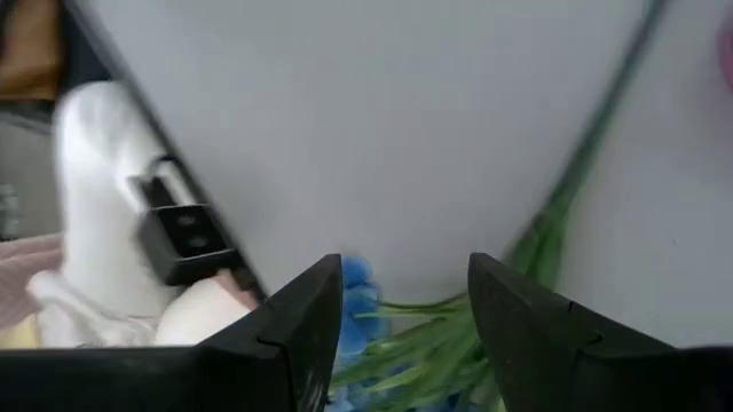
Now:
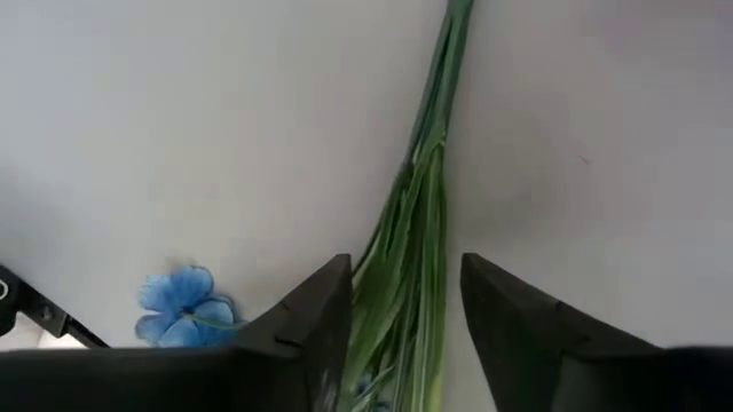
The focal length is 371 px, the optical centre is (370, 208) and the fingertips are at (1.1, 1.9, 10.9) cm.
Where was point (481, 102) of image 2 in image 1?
[603, 187]
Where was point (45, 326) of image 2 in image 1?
[238, 281]
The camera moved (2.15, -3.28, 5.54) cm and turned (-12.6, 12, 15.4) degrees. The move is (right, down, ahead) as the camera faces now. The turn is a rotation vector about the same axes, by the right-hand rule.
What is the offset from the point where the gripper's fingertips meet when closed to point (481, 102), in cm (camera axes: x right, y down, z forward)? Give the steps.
In image 1: (603, 187)
Lens distortion: small
Without the rotation = (603, 187) rotated by (12.6, -12, -15.4) degrees = (492, 60)
Parallax in y = 60 - 102 = -42 px
Pixels from centre = 60 - 208 = -148 px
Depth = (focal length * move down - pixels from centre * move ahead) / parallax = (371 * (-3.28) - (-148) * 5.54) / (-42) = (-1216.88 - (-819.92)) / (-42) = -396.96 / (-42) = 9.5 cm
Right of the camera = (x - centre x) * depth / focal length = (481 - 370) * 9.5 / 371 = 2.8 cm
Down from the camera = (y - centre y) * depth / focal length = (102 - 208) * 9.5 / 371 = -2.7 cm
Offset = (right, down, depth) - fingertips = (2.8, -2.7, 9.5) - (1.1, 1.9, 10.9) = (1.7, -4.6, -1.4) cm
Between the fingers? no
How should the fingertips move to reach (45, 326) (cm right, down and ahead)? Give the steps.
In image 1: (238, 281)
Lens distortion: small
Without the rotation = (238, 281) rotated by (12.6, -12, -15.4) degrees = (164, 247)
Parallax in x = 164 - 45 = 119 px
Pixels from centre = 164 - 370 = -206 px
Depth = (focal length * move right - pixels from centre * move ahead) / parallax = (371 * 2.15 - (-206) * 5.54) / 119 = (797.65 - (-1141.24)) / 119 = 1938.89 / 119 = 16.3 cm
Right of the camera ~ -14.5 cm
Down from the camera ~ 5.3 cm
Offset = (right, down, depth) - fingertips = (-14.5, 5.3, 16.3) - (1.1, 1.9, 10.9) = (-15.6, 3.4, 5.4) cm
Between the fingers? no
